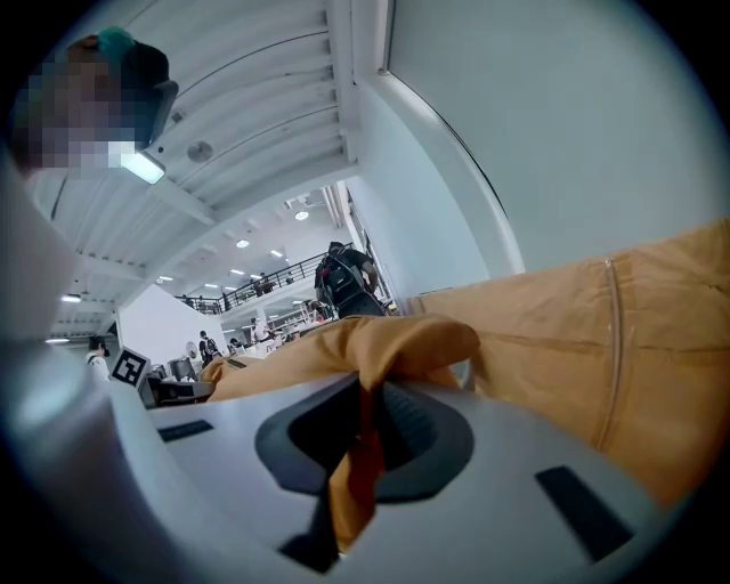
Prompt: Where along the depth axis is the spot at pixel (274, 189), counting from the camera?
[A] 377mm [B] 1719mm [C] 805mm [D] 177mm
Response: B

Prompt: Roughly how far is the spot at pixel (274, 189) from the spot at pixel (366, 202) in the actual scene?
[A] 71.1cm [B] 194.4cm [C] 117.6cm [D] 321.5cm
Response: C

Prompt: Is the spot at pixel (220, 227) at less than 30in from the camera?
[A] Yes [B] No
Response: B

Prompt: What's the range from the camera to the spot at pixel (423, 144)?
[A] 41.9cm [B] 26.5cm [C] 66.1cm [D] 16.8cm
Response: C

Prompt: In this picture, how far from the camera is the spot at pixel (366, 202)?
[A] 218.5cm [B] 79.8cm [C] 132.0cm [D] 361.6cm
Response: A

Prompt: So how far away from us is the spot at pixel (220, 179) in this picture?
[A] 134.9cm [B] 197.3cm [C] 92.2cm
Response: A

